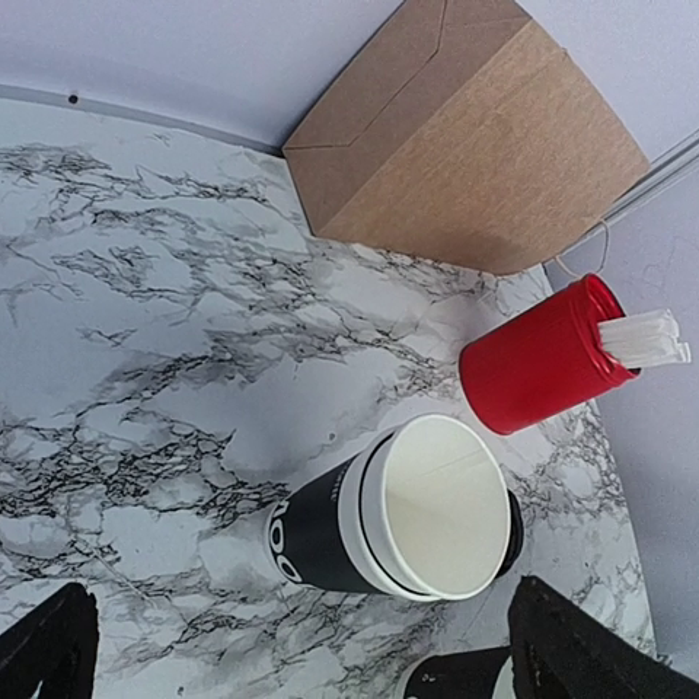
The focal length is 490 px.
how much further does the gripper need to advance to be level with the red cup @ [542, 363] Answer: About 296 mm
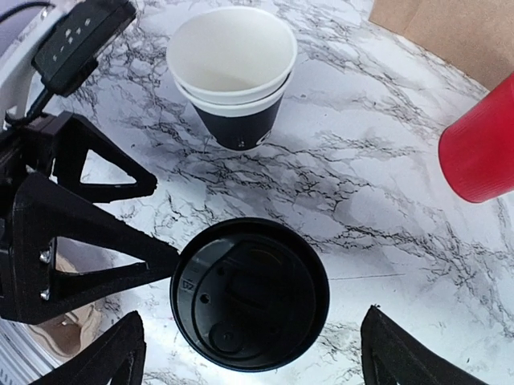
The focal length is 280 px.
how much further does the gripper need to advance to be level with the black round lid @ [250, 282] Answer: About 38 mm
